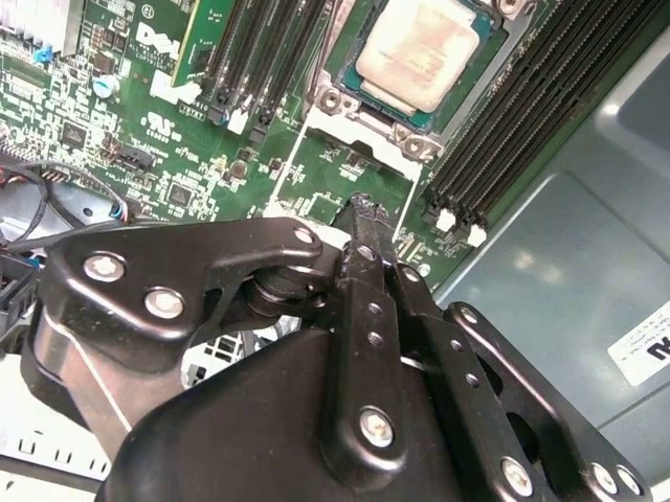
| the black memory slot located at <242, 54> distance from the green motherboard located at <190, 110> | 3.9 centimetres |
